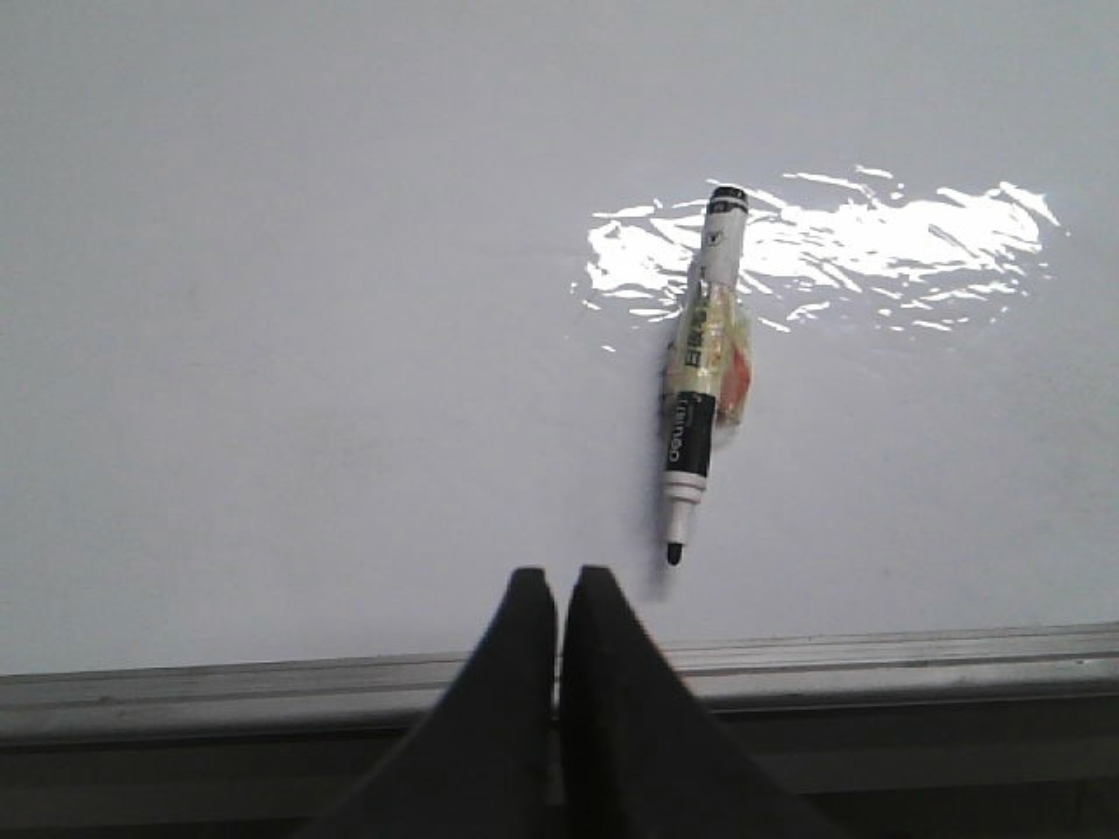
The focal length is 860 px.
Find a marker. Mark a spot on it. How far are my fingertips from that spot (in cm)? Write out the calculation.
Where the fingertips would meet: at (557, 629), depth: about 11.6 cm
Marker: at (708, 367), depth: about 29.3 cm
Ahead = object depth - fingertip depth = 29.3 - 11.6 = 17.7 cm
Right of the fingertips: about 5.1 cm
Down from the fingertips: about -3.9 cm
Distance = sqrt(ahead^2 + right^2 + down^2) = sqrt(17.7^2 + 5.1^2 + (-3.9)^2) = 18.8 cm
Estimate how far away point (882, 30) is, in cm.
37.3
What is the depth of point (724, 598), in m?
0.292
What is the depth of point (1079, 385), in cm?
31.9
